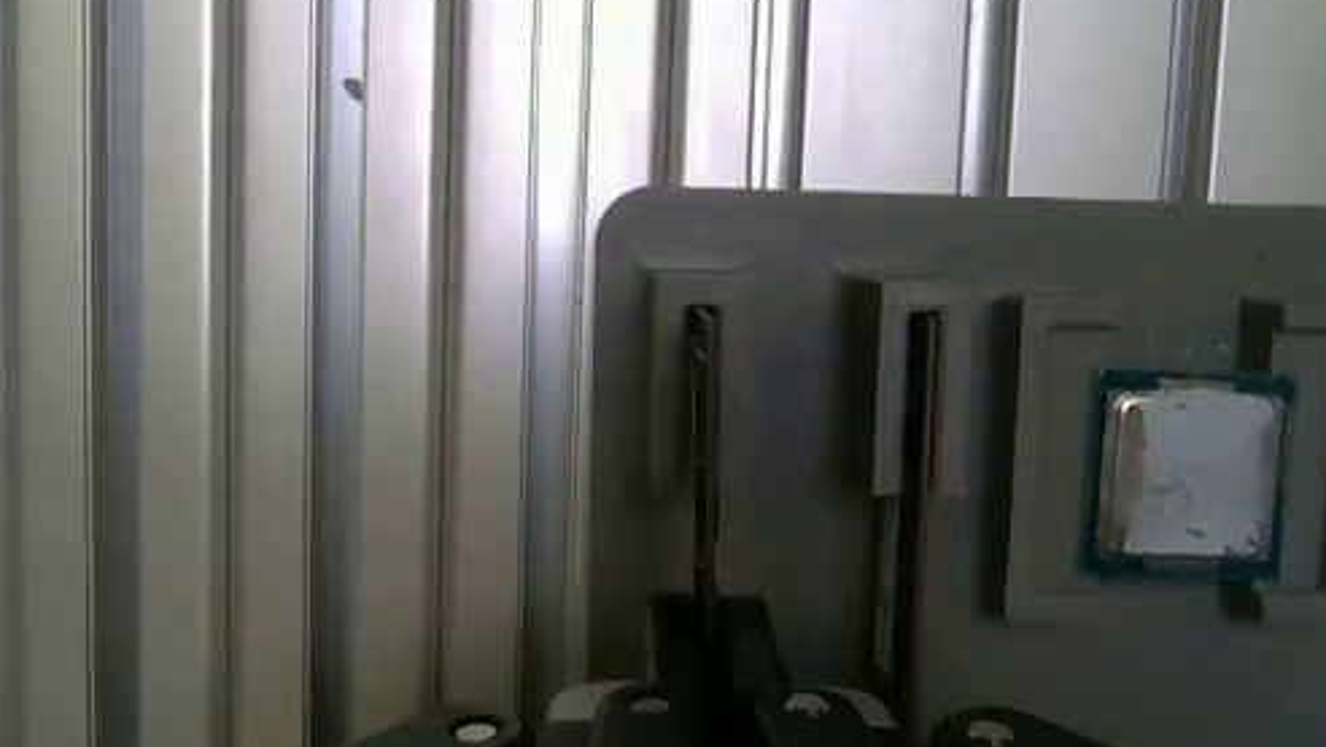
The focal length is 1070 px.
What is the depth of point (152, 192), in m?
0.191
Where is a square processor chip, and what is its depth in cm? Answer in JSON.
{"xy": [1184, 486], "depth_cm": 18.3}
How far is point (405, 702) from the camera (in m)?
0.200
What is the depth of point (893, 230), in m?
0.189
